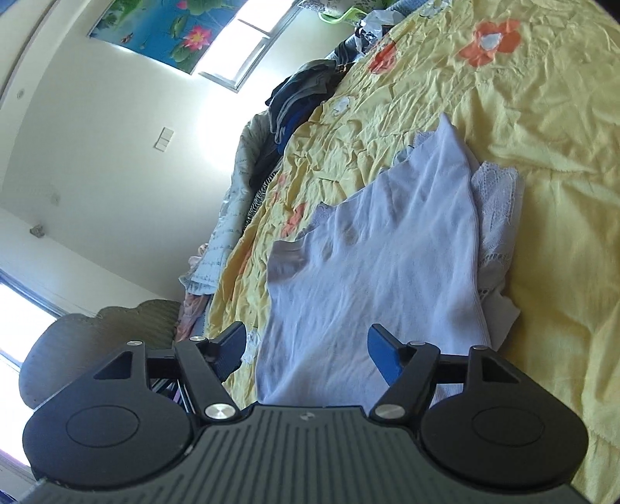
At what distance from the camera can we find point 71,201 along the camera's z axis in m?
1.753

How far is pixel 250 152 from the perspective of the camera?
116.5 cm

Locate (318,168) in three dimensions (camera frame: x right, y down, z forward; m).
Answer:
(0.020, -0.173, 0.523)

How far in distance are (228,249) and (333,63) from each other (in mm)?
740

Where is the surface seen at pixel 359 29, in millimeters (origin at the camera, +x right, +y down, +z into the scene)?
(153, -685, 647)

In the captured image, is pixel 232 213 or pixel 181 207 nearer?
pixel 232 213

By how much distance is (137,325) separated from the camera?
1688mm

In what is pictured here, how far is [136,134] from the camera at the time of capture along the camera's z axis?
1764mm

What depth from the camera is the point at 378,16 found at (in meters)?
0.579

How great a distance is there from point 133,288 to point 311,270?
233.0cm

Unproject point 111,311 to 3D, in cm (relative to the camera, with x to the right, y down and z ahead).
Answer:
(-134.1, 34.6, 163.2)

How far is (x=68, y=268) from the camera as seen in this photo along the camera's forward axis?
1700 mm

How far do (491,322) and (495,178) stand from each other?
0.096 m

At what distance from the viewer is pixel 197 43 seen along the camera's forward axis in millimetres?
1623

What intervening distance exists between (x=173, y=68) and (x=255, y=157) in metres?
1.362

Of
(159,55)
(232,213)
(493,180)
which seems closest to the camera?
(493,180)

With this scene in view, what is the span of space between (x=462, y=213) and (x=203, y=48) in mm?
2339

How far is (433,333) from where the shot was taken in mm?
173

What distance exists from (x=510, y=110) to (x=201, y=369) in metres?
0.268

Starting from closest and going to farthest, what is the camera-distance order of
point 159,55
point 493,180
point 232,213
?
point 493,180, point 232,213, point 159,55

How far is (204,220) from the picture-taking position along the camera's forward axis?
2.148m

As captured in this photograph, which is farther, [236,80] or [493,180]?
[236,80]

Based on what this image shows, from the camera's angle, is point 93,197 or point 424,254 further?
point 93,197
